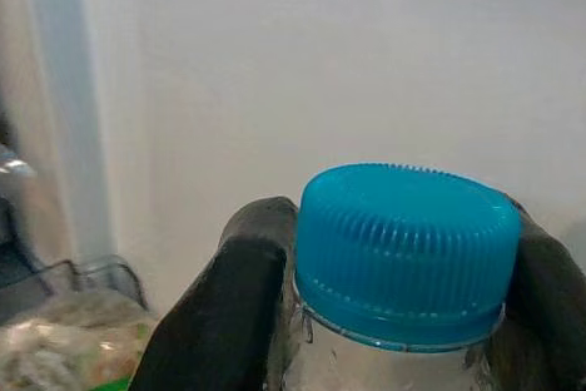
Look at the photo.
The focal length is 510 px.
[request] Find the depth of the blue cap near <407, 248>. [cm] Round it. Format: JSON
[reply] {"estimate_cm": 6}
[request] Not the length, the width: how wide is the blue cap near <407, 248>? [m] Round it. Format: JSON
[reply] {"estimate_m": 0.03}
